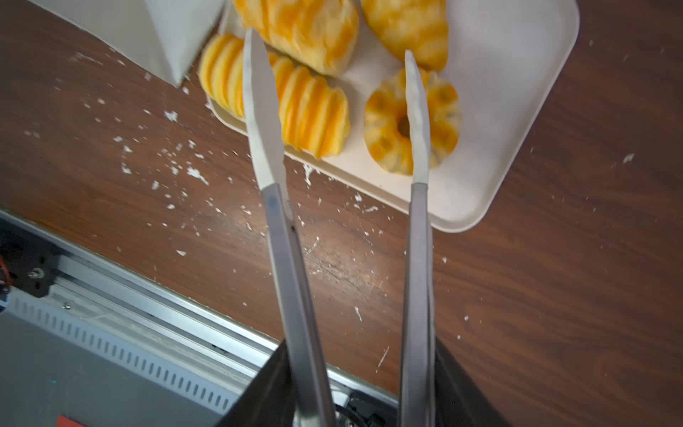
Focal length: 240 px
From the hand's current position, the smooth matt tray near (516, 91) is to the right.
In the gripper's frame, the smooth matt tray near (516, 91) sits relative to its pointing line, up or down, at 83 millimeters up.
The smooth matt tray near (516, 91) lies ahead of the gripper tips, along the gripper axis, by 220 millimeters.
